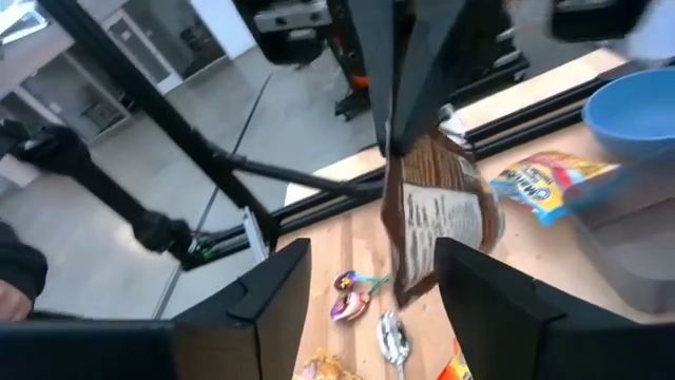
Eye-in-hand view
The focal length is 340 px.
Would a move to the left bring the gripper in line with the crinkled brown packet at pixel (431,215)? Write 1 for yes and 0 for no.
0
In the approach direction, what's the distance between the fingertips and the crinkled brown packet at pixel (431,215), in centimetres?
2.1
